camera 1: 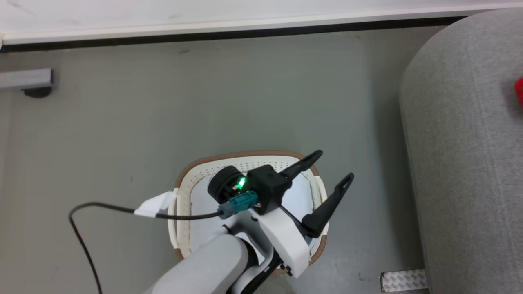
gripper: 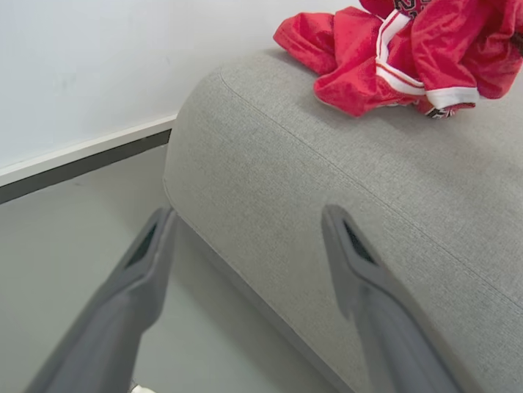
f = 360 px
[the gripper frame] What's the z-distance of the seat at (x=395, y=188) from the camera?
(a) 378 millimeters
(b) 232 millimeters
a
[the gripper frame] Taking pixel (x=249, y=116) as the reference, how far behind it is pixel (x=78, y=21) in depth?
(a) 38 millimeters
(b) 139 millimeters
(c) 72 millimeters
c
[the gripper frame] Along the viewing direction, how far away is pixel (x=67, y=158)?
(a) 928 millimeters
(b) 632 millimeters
b
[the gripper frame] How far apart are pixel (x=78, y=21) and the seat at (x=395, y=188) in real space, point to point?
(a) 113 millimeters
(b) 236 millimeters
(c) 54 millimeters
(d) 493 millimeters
d
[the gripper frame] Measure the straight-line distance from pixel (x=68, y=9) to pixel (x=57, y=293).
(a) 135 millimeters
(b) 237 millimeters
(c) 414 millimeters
c
